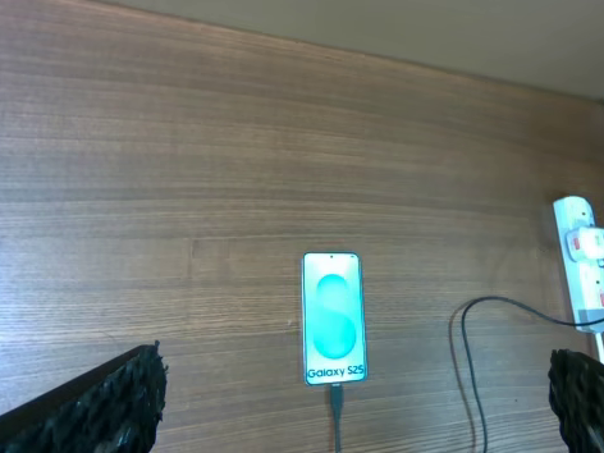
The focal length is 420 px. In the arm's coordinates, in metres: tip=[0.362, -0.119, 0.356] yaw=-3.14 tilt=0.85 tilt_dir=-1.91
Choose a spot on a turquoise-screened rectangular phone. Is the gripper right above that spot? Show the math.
Turquoise-screened rectangular phone: at (334, 346)
Where the gripper would land: (233, 365)
Offset right in the image ≈ 0.106 m
Offset up in the image ≈ 0.022 m
Image right, in the arm's axes = (cos(yaw), sin(yaw)) = (cos(-3.14), sin(-3.14)) = (-1.000, -0.002)
Image up, in the arm's axes = (-sin(yaw), cos(yaw)) = (0.002, -1.000)
Move = offset right × image right + offset up × image up = 0.106 × (-1.000, -0.002) + 0.022 × (0.002, -1.000) = (-0.106, -0.022) m
Goal = tip + move = (0.362, -0.119) + (-0.106, -0.022) = (0.256, -0.141) m
Distance to move = √((-0.106)² + (-0.022)²) = 0.108 m
Lined up (within 0.02 m)? 0.108 ≥ 0.02, so no
